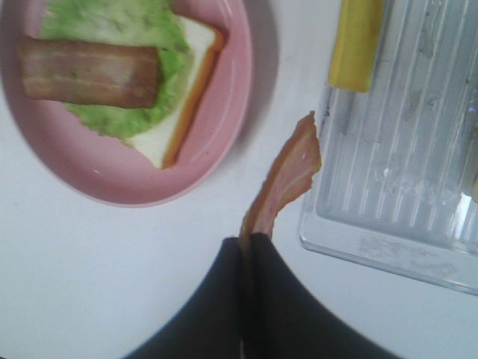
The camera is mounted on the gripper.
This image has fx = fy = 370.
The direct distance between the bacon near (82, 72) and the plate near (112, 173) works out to 8.1 centimeters.
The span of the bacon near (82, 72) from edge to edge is 4.4 centimeters.
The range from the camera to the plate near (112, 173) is 30.5 centimeters.
